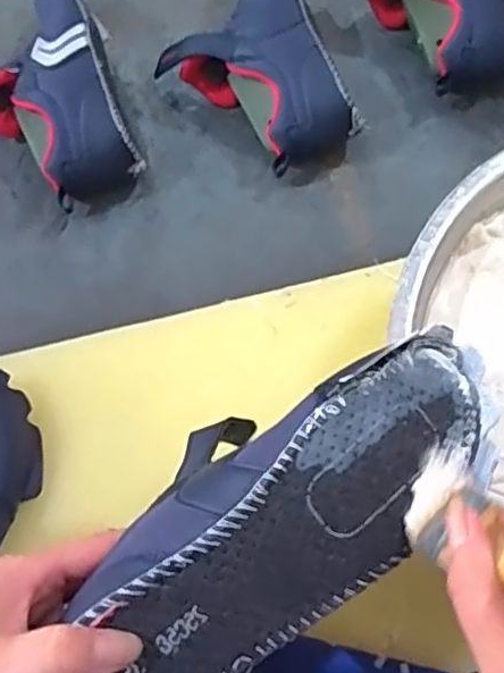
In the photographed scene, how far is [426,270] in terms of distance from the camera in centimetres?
40.1

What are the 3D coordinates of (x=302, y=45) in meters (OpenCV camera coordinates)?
(0.042, -0.241, 0.558)

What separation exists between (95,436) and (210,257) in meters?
0.187

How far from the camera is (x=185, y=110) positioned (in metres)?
0.637

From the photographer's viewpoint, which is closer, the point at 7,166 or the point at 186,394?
the point at 186,394

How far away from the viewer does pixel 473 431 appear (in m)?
0.340

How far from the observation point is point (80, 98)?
22.31 inches

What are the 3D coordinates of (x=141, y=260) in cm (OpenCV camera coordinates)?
(-9.4, -6.5, 59.3)

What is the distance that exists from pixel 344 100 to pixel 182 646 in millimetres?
421

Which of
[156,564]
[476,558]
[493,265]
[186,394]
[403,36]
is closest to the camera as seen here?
[476,558]

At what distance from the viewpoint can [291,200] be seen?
23.18 inches

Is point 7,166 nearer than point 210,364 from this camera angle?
No

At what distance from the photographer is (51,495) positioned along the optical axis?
46.6 cm

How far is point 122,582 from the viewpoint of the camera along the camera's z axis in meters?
0.301

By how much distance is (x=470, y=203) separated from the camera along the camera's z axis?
0.416 m

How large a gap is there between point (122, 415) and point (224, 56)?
0.318 m

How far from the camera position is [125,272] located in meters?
0.589

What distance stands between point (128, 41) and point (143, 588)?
55.7 cm

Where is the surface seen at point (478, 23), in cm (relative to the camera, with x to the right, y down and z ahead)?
(19.2, -26.5, 56.2)

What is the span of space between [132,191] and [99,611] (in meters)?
0.399

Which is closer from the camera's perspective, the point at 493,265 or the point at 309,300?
the point at 493,265

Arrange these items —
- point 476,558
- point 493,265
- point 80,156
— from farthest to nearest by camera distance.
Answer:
1. point 80,156
2. point 493,265
3. point 476,558

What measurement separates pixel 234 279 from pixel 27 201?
0.203 meters
